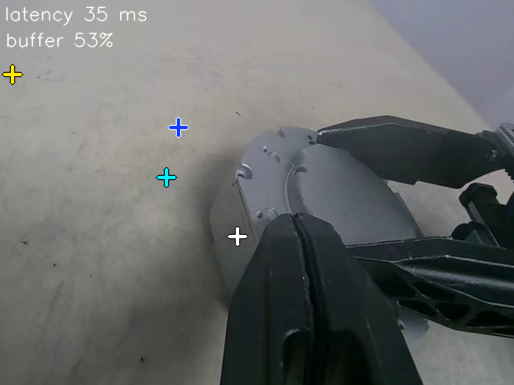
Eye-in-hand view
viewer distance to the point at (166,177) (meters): 0.14
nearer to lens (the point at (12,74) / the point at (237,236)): point at (237,236)
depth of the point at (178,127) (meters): 0.16
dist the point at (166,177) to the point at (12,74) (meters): 0.07
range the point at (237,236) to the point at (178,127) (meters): 0.07
